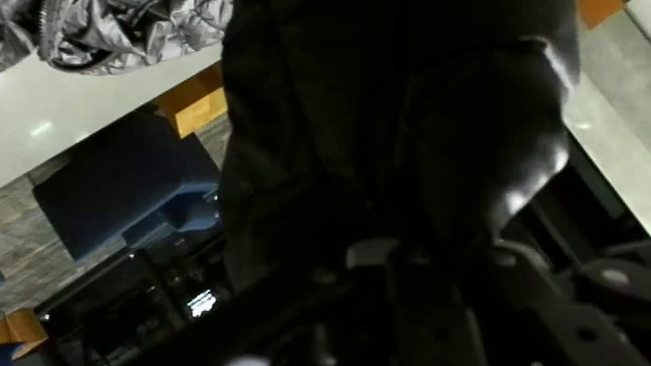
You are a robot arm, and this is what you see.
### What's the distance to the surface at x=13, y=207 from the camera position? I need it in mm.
Seen from the camera, the surface at x=13, y=207 lies at a depth of 3480 millimeters.

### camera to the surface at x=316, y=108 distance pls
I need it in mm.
In this image, the depth of the surface at x=316, y=108 is roughly 164 millimeters.

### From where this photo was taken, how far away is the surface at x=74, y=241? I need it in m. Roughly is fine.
The distance between the lens and the surface at x=74, y=241 is 3.13 meters.

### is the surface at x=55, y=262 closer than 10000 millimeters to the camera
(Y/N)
Y.

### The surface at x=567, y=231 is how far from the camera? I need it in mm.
The camera sees the surface at x=567, y=231 at a depth of 6981 millimeters.

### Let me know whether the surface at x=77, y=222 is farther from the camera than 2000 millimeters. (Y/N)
Y.

